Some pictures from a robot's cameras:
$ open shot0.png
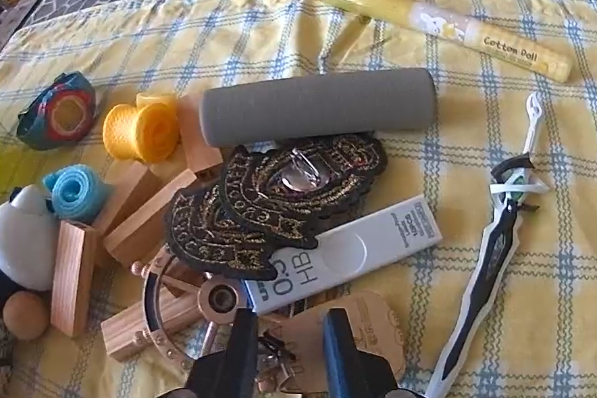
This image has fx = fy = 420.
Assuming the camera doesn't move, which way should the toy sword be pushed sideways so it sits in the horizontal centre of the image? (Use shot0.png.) left
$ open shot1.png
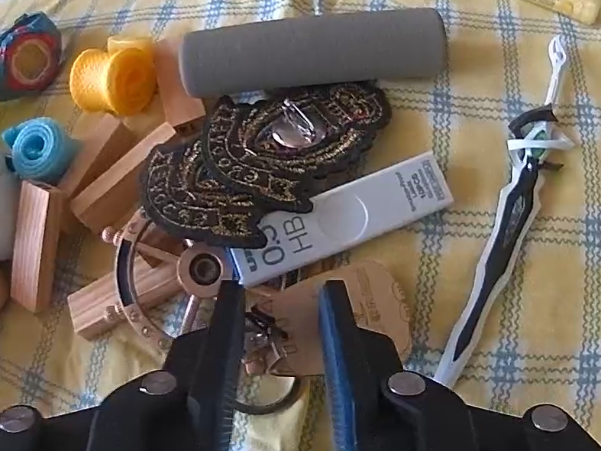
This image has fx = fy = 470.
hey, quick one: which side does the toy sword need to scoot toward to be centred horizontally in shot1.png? left
